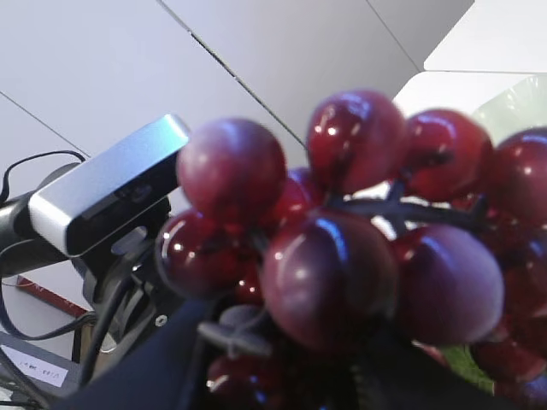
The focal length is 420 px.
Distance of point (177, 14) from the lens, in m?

1.160 m

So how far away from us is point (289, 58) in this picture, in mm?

1304 mm

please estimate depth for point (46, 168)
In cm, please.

117.0 cm

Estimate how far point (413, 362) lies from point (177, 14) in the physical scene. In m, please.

1.237 m

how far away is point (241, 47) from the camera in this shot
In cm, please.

124.4 cm

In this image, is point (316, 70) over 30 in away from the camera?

yes

